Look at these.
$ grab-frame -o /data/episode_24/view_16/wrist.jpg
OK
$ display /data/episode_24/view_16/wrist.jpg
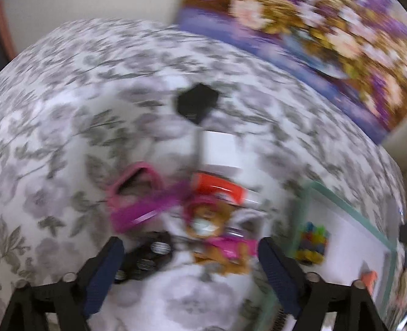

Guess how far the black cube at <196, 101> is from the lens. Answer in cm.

Roughly 21.4cm.

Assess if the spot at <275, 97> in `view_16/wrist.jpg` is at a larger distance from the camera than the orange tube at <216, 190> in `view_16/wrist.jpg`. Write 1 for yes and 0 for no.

1

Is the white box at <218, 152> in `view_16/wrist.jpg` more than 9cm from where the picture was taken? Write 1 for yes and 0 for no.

1

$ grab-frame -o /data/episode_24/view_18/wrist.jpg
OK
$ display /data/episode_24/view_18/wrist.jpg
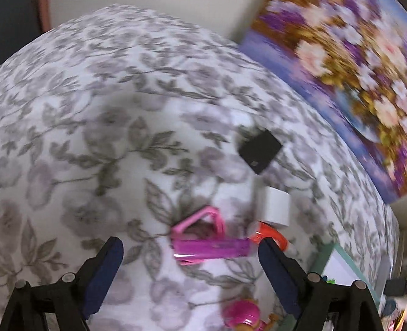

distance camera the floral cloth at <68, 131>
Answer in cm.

Roughly 19.8cm.

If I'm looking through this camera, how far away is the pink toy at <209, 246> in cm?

Roughly 16.5cm.

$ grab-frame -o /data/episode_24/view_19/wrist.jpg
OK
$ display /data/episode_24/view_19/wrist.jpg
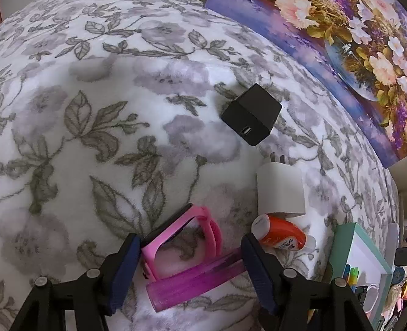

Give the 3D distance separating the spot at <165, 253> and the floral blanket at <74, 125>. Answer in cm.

Roughly 12.6cm.

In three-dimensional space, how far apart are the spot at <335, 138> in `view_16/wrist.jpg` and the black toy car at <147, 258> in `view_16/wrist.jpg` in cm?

Roughly 35.3cm.

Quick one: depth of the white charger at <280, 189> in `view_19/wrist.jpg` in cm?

Roughly 13.8cm.

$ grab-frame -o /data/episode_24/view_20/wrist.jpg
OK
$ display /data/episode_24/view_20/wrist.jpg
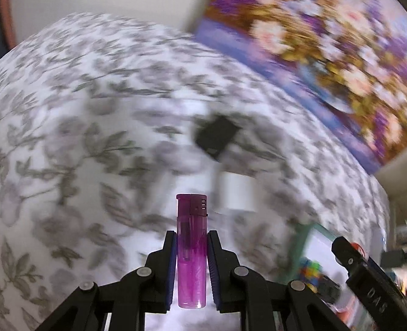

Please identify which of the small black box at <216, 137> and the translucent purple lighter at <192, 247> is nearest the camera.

The translucent purple lighter.

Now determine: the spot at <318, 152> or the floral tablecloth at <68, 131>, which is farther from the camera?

The spot at <318, 152>.

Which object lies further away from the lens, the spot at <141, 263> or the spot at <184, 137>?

The spot at <184, 137>.

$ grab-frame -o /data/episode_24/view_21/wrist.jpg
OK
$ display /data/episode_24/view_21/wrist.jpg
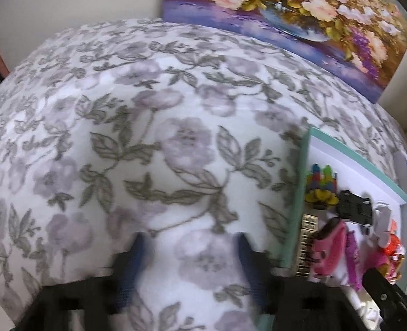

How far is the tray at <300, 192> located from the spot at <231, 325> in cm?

Roughly 14.4cm.

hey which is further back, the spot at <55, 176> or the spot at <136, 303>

The spot at <55, 176>.

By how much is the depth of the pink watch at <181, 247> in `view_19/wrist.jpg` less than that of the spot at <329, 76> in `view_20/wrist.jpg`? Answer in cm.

17.5cm.

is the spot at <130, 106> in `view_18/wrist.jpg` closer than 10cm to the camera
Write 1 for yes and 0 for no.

0

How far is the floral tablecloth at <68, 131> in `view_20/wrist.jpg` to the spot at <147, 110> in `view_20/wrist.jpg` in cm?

Roughly 11.2cm.

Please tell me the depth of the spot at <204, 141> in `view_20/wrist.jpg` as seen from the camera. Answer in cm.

Roughly 22.6cm.

